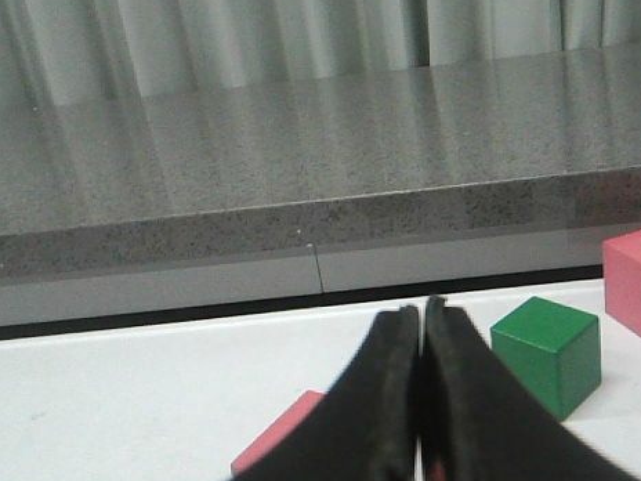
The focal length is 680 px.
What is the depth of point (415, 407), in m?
0.098
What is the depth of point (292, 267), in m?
0.567
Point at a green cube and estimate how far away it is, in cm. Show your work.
Position in the image: (546, 340)
Opposite edges: (519, 307), (595, 387)
Span in the image = √((595 − 519)² + (387 − 307)²) = 110 px
Physical span ≈ 6.7 cm
Distance = focal length × physical span ÷ span in the image = 680 × 6.7 ÷ 110 = 41.4 cm
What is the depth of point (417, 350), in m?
0.106
